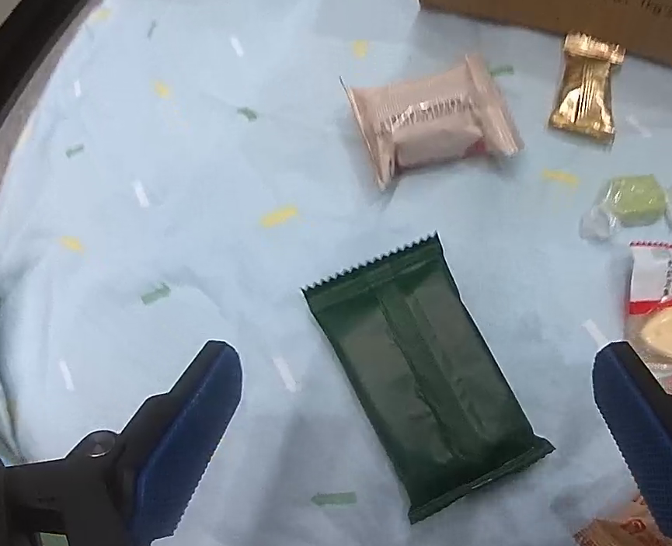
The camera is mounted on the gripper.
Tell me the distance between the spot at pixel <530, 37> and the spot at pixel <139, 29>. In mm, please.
About 237 mm
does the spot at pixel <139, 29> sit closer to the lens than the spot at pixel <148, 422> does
No
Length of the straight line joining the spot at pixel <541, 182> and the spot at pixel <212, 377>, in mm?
About 144 mm
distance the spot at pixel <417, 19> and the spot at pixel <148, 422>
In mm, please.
About 216 mm
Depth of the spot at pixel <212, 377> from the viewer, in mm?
About 105 mm
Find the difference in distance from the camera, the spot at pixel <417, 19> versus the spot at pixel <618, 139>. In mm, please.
About 40 mm
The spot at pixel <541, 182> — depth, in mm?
About 177 mm
